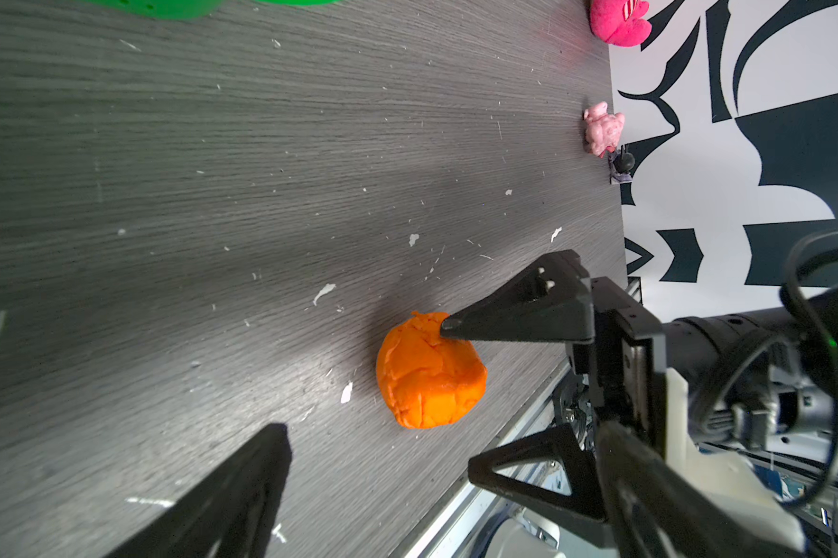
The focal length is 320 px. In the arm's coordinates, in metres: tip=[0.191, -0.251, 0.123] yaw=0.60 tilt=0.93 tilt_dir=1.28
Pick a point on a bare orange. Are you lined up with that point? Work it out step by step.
Bare orange: at (429, 373)
Where the gripper would land if lowered vertically: (290, 374)
Gap right in the image ≈ 0.052 m
Gap up in the image ≈ 0.000 m
Image right, in the arm's axes = (cos(yaw), sin(yaw)) = (cos(0.60), sin(0.60)) = (0.825, 0.565)
Image up, in the arm's axes = (-sin(yaw), cos(yaw)) = (-0.565, 0.825)
Move = gap right · image right + gap up · image up = 0.052 · (0.825, 0.565) + 0.000 · (-0.565, 0.825) = (0.043, 0.029) m
Target = tip + move = (0.191, -0.251) + (0.043, 0.029) = (0.234, -0.222) m
Length of the move = √(0.043² + 0.029²) = 0.052 m
Lined up (within 0.02 m)? 0.052 ≥ 0.02, so no
